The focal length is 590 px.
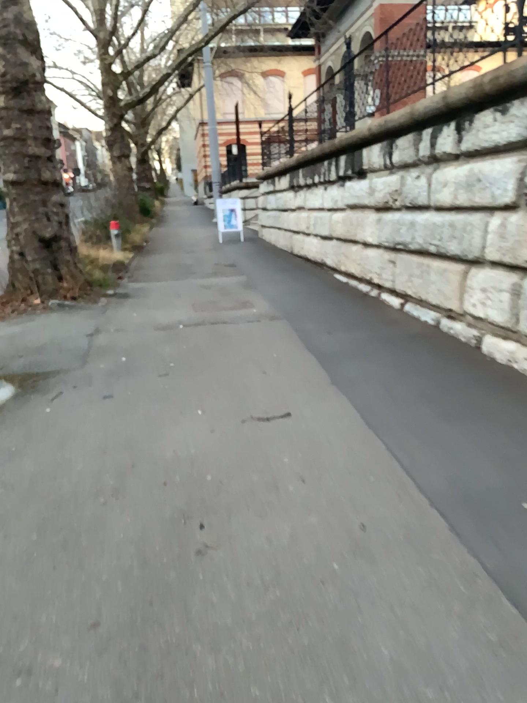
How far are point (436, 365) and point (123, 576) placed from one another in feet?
9.99

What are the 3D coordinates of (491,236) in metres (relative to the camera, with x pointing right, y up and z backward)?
(1.81, 0.85, -4.67)

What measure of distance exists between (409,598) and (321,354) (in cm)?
302

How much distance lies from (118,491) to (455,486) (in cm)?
166

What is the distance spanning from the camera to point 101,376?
15.7ft

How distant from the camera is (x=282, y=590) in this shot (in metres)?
2.18

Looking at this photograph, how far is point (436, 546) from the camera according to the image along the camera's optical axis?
2.37 m

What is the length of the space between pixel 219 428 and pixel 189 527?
1073 millimetres

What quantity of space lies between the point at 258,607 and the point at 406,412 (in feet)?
6.37

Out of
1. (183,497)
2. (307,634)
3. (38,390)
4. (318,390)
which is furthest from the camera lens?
(38,390)

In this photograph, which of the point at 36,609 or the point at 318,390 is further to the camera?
the point at 318,390

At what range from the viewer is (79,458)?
3385 mm

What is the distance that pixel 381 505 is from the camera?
2703 millimetres

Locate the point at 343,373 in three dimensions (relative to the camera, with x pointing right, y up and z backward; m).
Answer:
(0.62, -0.23, -4.52)

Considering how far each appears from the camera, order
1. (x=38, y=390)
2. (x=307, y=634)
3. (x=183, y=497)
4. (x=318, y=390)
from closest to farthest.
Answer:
(x=307, y=634) → (x=183, y=497) → (x=318, y=390) → (x=38, y=390)

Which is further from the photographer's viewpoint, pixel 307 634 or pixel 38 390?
pixel 38 390

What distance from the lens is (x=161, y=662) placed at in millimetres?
1888

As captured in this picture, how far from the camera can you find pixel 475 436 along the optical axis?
3.33 meters

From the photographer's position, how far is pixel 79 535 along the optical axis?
262 centimetres

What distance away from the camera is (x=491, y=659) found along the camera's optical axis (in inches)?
71.3

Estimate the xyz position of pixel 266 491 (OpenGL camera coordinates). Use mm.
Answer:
(19, -722, -2883)

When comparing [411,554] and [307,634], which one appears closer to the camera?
[307,634]

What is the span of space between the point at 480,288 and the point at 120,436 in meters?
3.08
